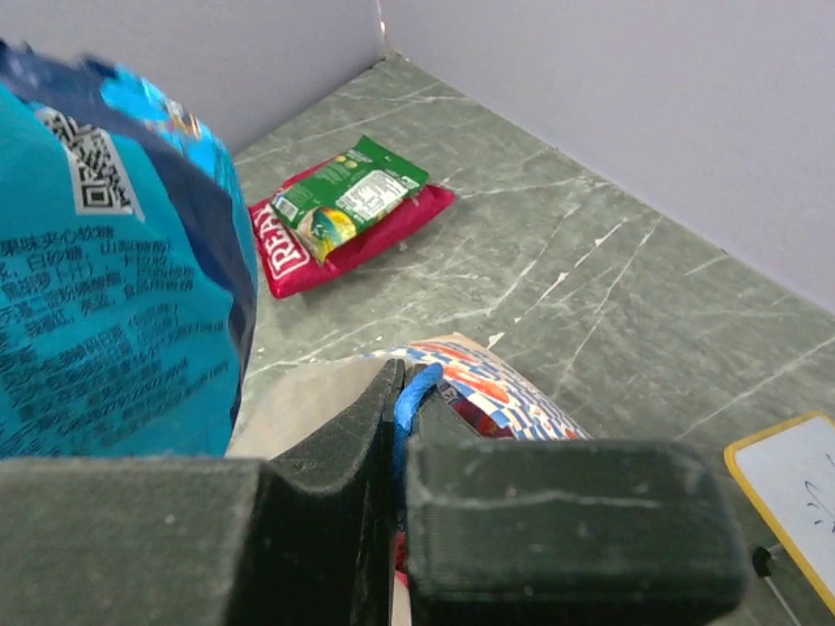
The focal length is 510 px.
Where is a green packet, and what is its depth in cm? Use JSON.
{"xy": [352, 192], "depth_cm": 62.5}
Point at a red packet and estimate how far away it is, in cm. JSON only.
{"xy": [294, 273], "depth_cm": 60.2}
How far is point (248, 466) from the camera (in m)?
0.037
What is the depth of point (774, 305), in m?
0.590
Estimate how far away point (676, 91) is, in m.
0.558
